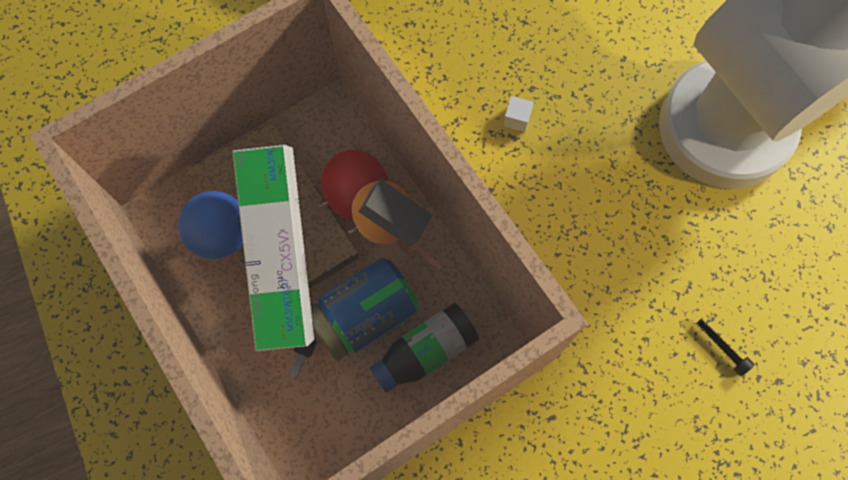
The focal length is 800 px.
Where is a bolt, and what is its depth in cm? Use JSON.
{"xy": [728, 350], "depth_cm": 79.0}
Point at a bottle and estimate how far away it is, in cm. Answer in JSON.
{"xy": [425, 348], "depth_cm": 75.8}
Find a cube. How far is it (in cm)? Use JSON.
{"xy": [518, 114], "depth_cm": 85.8}
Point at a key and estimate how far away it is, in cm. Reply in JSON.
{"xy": [302, 356], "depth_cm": 79.8}
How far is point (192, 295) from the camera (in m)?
0.82
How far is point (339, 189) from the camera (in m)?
0.79
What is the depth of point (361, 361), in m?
0.80
